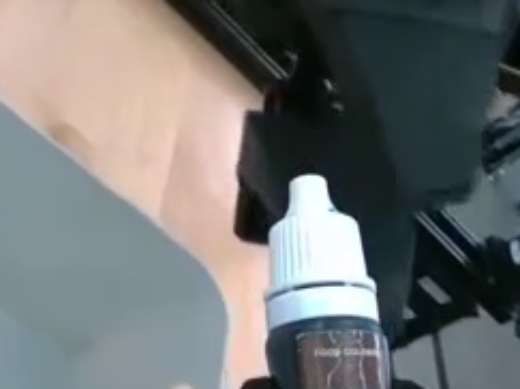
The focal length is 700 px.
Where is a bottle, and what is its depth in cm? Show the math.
Position in the image: (328, 340)
Edge pixels: (267, 341), (380, 329)
Size in pixels = sqrt((380 - 267)^2 + (341 - 329)^2) = 114 px
Real size: about 1.7 cm
Distance = focal length * real size / size in pixels = 700 * 1.7 / 114 = 10.4 cm
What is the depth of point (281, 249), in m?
0.11
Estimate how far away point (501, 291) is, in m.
0.76
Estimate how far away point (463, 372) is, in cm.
286.9
